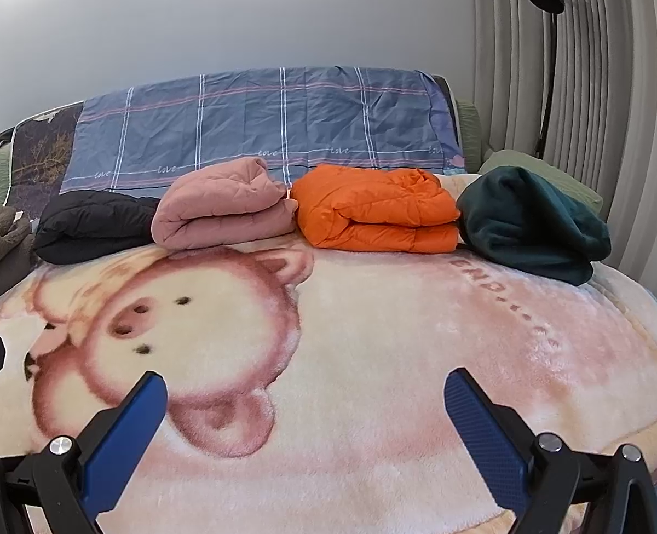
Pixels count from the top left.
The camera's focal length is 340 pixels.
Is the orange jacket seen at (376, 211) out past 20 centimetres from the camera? yes
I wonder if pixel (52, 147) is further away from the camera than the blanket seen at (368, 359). yes
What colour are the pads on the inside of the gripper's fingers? The pads on the gripper's fingers are blue.
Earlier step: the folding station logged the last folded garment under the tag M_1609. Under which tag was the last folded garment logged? The last folded garment was logged under the tag M_1609.
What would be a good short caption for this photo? Folded clothes sit in a row on a bed with a cartoon animal blanket, in front of a robot gripper.
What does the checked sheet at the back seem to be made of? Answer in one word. Fabric
